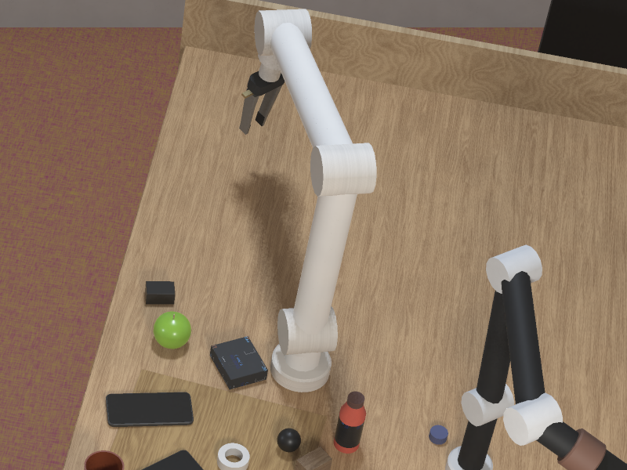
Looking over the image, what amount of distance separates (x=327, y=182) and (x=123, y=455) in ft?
2.086

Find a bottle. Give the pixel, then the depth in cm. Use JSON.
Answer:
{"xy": [350, 424], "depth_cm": 356.5}

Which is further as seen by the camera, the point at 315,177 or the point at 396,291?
the point at 396,291

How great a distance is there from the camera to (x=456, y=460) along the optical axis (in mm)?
3595

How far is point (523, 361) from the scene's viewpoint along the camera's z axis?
315.7 cm

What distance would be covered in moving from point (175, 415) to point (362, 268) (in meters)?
0.550

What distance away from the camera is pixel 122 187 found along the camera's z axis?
5.388 m

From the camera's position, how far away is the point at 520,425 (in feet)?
10.146

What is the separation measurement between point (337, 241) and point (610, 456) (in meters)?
0.624

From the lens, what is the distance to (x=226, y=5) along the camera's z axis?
4296 mm

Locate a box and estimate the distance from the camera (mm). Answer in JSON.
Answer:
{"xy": [238, 363], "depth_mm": 3704}

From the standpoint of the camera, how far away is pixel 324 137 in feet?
11.163

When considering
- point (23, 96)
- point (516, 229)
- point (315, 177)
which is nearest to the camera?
point (315, 177)

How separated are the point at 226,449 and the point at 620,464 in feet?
2.512

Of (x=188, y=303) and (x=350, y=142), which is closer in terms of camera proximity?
(x=350, y=142)

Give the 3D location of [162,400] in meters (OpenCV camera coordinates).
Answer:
(-0.271, 0.298, 3.640)

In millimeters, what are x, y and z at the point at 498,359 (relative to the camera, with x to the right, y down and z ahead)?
(309, 209, 3390)

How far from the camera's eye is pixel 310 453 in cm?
355.8

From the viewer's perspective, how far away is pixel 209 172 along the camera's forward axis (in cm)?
410.5
